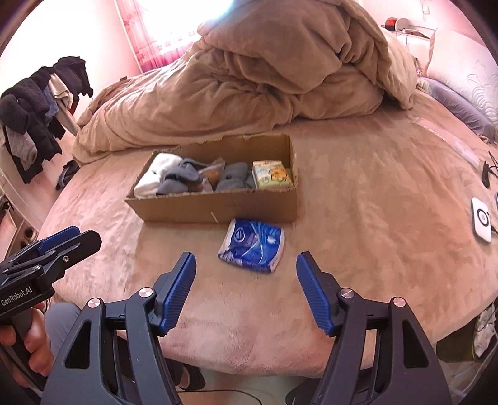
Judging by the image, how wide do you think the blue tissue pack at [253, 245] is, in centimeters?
7.2 centimeters.
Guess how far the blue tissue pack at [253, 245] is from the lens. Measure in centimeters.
22.0 centimeters.
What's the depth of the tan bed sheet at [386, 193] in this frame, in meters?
0.243 meters.
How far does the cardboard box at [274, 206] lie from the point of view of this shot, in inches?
8.9 inches.
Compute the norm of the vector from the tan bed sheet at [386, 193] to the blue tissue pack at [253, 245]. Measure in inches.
8.8 inches.
